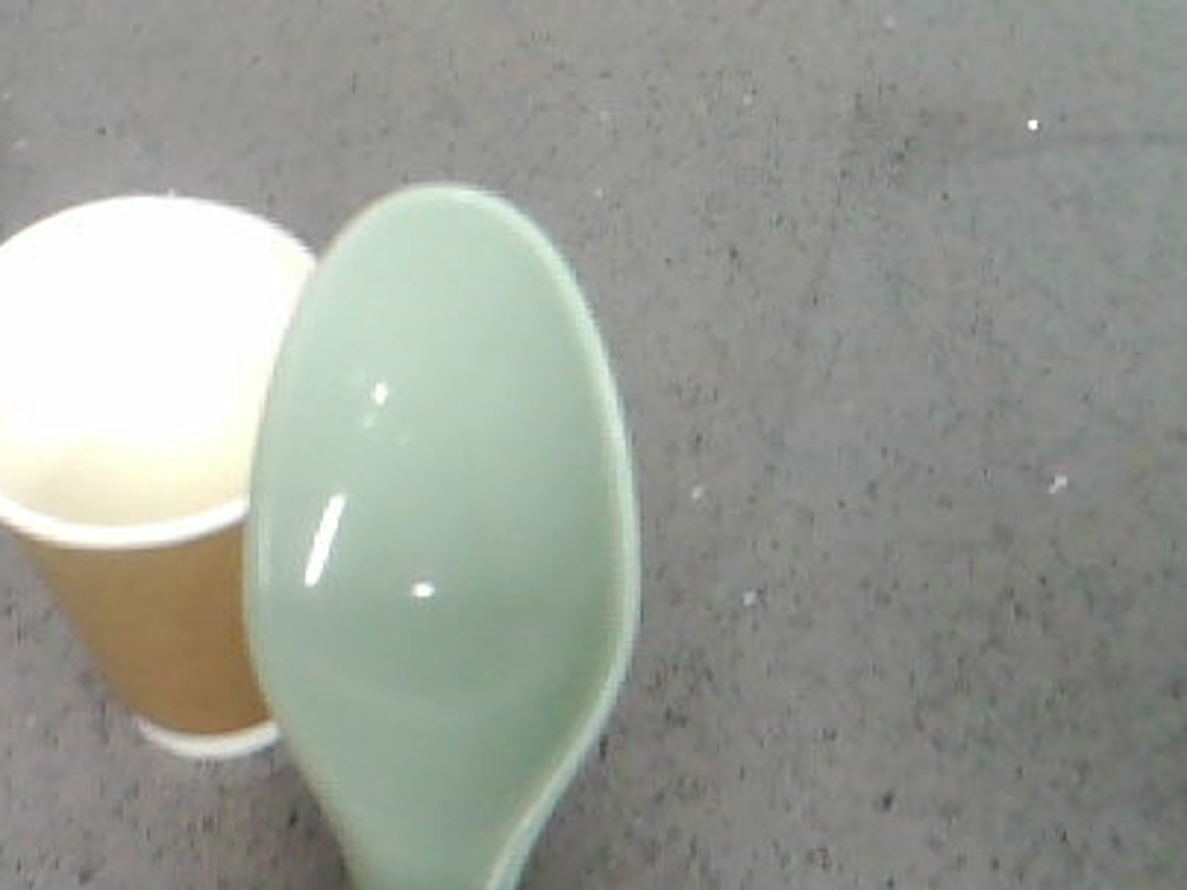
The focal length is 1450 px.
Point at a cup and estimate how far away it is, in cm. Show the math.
Pixel: (110, 442)
Opposite edges: (93, 656), (127, 197)
Apparent size = √((127 − 93)² + (656 − 197)²) = 460 px
Actual size ≈ 10.1 cm
Distance = focal length × actual size ÷ apparent size = 1450 × 10.1 ÷ 460 = 31.8 cm
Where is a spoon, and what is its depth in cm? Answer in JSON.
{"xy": [445, 562], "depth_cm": 13.4}
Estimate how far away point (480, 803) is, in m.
0.127
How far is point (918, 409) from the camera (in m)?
0.445
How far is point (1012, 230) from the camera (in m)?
0.483
